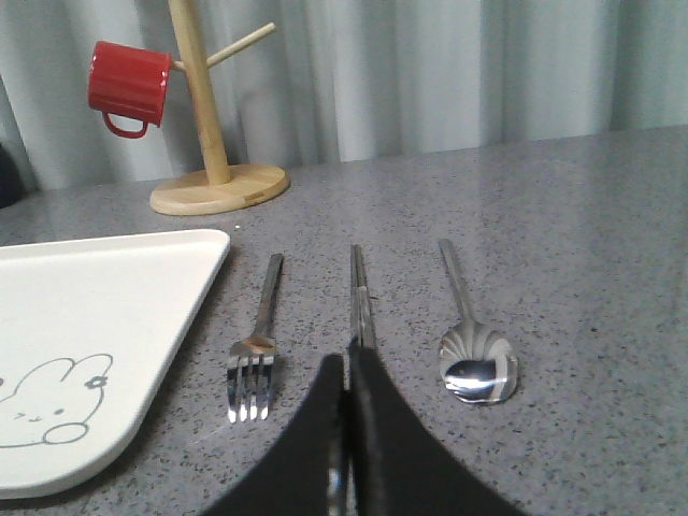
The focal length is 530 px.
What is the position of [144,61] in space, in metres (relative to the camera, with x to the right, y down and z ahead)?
(-0.179, -0.168, 0.486)

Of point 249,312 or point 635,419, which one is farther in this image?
point 249,312

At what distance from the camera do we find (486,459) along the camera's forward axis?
0.212 meters

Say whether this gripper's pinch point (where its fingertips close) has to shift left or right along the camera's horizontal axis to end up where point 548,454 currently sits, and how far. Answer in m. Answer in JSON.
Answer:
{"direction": "right", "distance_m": 0.079}

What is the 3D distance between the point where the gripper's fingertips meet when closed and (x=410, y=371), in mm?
157

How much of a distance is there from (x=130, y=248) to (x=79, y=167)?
0.291m

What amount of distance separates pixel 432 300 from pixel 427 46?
397 millimetres

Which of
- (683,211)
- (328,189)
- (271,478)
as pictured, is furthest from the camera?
(328,189)

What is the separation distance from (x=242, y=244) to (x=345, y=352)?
186 millimetres

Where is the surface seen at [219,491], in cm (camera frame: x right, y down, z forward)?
(-4.8, 9.7, 21.0)

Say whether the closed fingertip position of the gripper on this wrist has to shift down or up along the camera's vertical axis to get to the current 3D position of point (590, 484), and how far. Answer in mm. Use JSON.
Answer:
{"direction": "down", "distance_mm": 56}

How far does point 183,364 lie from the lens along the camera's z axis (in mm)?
292

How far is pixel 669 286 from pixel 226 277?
0.287 m

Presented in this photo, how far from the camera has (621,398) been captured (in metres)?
0.235

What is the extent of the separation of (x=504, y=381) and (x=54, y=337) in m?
0.268

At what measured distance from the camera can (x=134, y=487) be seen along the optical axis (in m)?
0.216

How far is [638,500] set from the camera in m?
0.188

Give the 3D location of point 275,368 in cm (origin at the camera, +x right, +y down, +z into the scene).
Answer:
(-3.4, 6.5, 28.1)

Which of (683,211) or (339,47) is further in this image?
(339,47)

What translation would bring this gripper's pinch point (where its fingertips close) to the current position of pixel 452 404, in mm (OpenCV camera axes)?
(48, 41, 126)

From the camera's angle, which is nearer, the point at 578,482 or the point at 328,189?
the point at 578,482

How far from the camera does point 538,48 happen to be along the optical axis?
62.7 centimetres

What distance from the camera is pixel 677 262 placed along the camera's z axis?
0.341m

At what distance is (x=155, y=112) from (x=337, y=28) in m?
0.231

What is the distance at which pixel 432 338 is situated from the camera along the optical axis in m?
0.292

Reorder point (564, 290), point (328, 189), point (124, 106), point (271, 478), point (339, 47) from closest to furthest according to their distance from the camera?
point (271, 478) < point (564, 290) < point (124, 106) < point (328, 189) < point (339, 47)

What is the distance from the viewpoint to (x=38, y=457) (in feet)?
0.768
